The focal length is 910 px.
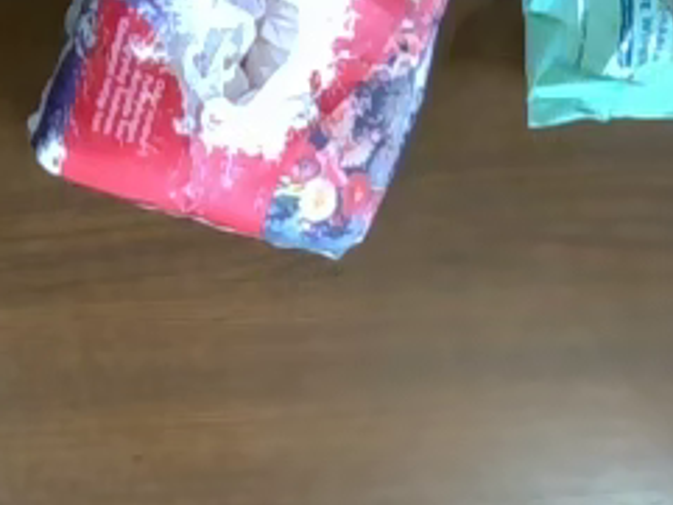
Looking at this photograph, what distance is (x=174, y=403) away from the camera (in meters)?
0.380

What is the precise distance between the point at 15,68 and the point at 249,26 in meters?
0.108

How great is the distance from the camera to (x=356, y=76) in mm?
322

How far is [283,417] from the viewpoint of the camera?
0.389m

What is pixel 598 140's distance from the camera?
40.3 cm

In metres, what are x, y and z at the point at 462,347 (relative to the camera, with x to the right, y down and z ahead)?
(0.054, 0.042, 0.400)

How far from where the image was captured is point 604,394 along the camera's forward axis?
415mm

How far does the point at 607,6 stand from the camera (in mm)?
360

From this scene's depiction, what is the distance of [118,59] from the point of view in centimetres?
30.6

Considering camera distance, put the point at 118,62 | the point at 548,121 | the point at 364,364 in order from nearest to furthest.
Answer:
the point at 118,62, the point at 548,121, the point at 364,364

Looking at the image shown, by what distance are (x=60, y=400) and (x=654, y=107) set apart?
27.1cm

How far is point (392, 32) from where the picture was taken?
0.323m

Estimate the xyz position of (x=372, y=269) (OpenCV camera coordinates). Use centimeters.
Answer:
(1.5, 0.8, 39.0)

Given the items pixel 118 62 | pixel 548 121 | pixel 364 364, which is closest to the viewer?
pixel 118 62

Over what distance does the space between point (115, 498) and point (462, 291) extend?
0.174 m

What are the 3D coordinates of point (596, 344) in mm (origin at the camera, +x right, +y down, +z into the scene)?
(114, 42, 412)

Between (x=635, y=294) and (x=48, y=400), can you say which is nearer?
(x=48, y=400)

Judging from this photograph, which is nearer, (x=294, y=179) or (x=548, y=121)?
(x=294, y=179)

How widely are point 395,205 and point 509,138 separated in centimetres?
5.6

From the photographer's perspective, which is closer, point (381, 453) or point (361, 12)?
point (361, 12)

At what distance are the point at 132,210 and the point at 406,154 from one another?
116 mm

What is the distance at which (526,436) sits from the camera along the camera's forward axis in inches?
16.13
